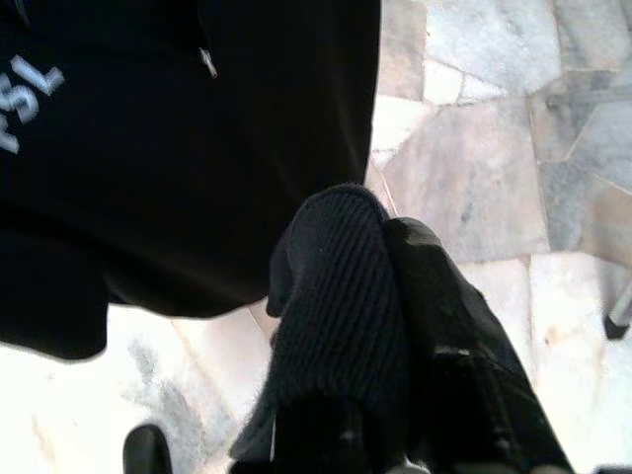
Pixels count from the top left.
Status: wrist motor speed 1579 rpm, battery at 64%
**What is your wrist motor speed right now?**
My wrist motor speed is 1579 rpm.

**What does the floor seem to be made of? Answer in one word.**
Stone

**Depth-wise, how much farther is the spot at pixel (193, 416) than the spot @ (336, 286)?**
589 millimetres.

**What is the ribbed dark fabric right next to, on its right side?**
A shiny black object

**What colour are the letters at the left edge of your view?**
The letters are white.

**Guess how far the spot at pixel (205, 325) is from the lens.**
689 millimetres.

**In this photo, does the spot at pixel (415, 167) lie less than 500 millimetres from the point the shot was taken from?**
No.

